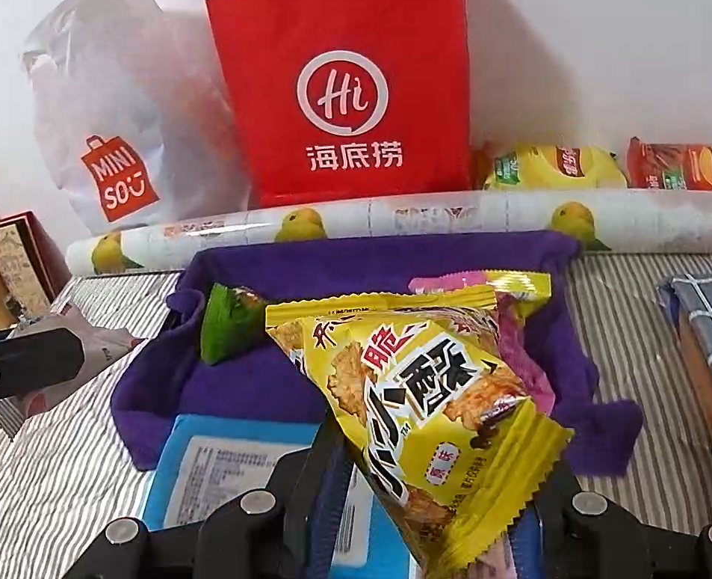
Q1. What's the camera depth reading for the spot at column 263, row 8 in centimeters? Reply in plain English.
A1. That's 34.1 centimetres.

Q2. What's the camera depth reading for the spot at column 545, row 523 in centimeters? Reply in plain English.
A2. That's 6.9 centimetres.

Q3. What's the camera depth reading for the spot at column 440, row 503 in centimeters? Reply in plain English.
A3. That's 8.2 centimetres.

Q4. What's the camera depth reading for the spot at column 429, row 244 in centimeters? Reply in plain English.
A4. That's 39.9 centimetres.

